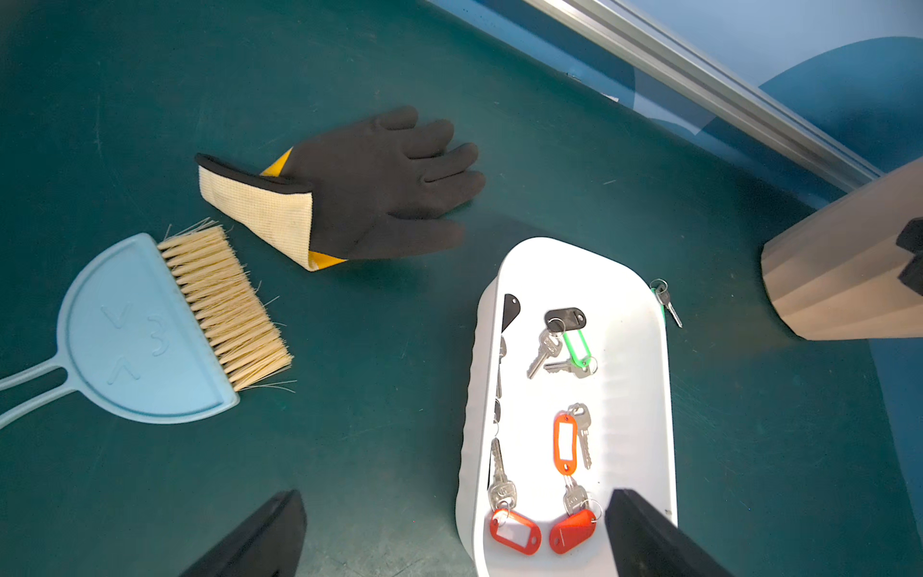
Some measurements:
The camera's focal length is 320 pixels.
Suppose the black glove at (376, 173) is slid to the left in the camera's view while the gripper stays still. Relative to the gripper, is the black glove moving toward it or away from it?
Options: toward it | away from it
away from it
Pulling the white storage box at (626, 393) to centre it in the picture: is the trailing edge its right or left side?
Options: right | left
right
